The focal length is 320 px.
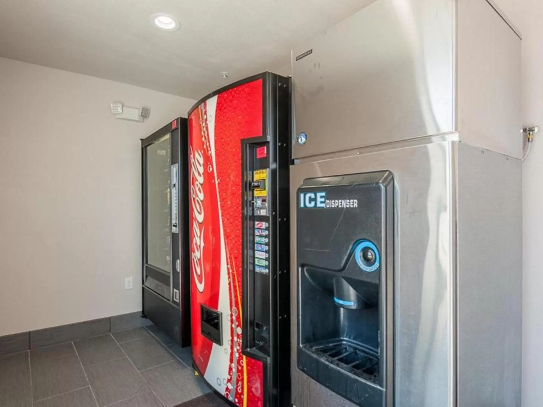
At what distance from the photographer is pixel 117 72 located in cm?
285

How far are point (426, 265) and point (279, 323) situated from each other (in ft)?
2.77

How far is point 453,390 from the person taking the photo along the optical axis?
811 mm

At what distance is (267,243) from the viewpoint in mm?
1485

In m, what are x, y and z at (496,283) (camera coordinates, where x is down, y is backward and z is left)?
(0.26, -1.01, -0.74)

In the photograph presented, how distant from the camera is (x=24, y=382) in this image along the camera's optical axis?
7.25ft

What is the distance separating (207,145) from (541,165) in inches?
63.1

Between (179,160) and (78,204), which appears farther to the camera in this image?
(78,204)

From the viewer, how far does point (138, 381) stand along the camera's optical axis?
2.17m

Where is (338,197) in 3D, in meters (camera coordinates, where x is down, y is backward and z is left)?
(-0.02, -1.02, -0.22)

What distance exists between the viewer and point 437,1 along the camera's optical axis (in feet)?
2.80

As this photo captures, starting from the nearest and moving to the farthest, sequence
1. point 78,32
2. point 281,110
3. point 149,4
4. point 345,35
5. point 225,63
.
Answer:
point 345,35, point 281,110, point 149,4, point 78,32, point 225,63

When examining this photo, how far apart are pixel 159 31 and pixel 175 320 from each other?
6.84 feet

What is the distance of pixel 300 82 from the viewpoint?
4.18 feet

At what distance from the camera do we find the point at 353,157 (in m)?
1.04

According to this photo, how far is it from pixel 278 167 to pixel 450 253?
855 millimetres

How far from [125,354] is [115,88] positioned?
7.87ft

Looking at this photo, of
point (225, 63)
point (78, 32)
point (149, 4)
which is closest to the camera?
point (149, 4)

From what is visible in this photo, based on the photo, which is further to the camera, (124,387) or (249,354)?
(124,387)

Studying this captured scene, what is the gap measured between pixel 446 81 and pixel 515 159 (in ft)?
1.84

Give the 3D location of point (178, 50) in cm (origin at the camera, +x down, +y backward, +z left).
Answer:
(-114, -238, 69)

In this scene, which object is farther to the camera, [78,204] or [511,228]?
[78,204]

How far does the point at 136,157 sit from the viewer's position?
323 centimetres
